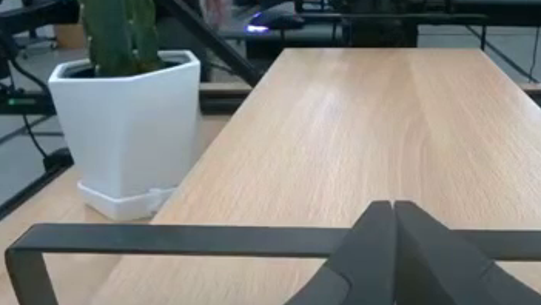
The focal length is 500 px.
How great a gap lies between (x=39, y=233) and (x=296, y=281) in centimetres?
7.0

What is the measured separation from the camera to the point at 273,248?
122 mm

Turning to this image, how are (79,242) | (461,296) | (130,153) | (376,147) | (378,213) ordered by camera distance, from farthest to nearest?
(130,153) → (376,147) → (79,242) → (378,213) → (461,296)

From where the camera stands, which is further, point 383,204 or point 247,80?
point 247,80

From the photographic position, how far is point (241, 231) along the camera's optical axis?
0.13 metres

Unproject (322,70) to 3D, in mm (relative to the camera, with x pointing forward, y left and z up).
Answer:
(403, -43, 67)

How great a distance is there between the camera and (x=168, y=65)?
20.36 inches

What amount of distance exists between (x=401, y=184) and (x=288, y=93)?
0.499ft

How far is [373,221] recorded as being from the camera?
9.2 cm

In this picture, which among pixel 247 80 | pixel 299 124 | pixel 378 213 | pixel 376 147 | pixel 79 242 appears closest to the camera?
pixel 378 213

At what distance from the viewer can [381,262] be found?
7.4cm

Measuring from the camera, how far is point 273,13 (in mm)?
1219

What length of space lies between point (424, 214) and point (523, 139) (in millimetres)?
183

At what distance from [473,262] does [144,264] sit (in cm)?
12.2

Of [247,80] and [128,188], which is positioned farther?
[247,80]

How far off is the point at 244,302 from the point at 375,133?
144mm

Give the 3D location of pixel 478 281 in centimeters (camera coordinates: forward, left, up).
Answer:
(6.6, -2.9, -1.8)

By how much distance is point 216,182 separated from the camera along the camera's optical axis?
0.23 metres

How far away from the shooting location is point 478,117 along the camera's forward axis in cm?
28.0

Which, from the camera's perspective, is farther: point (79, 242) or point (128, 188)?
point (128, 188)

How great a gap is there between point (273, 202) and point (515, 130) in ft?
0.48

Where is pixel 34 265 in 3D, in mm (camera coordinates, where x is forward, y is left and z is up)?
(137, 58, -28)

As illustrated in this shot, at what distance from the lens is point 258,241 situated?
0.12 meters
